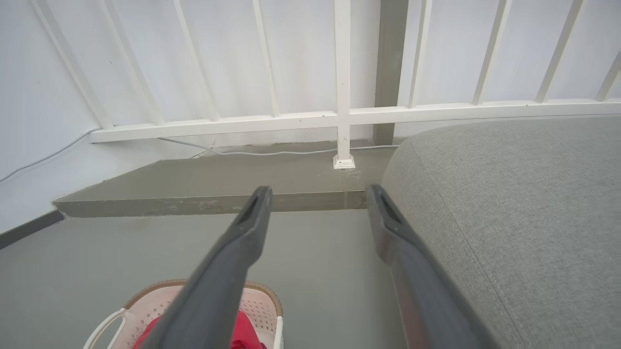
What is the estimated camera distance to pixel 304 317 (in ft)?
1.577

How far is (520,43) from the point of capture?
60.2cm

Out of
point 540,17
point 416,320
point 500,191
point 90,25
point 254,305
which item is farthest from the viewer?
point 90,25

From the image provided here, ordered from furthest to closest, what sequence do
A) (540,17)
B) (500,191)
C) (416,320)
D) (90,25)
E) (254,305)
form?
(90,25) > (540,17) > (254,305) > (500,191) > (416,320)

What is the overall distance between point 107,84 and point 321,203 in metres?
0.784

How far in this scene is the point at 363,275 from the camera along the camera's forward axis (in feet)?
1.784

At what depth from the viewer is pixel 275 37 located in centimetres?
71.7

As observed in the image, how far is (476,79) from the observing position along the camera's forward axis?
669 millimetres

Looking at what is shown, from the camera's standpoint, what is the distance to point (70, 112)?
710 mm

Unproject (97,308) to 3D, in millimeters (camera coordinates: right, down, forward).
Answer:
(-499, 318, 532)

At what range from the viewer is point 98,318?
20.23 inches

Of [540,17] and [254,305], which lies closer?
[254,305]

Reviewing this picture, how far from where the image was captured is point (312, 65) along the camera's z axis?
2.503 ft

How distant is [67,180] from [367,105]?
3.607 feet

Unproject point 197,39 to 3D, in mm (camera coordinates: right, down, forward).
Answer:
(-324, -384, 675)

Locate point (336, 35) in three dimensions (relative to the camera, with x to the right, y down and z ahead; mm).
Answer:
(66, -339, 581)

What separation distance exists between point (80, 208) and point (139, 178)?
0.683 feet

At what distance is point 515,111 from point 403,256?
0.824 m

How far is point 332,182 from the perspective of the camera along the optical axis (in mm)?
725

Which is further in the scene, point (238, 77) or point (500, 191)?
point (238, 77)

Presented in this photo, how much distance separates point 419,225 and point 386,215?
25.2cm

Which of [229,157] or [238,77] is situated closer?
[238,77]

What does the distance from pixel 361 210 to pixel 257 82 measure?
50.2cm
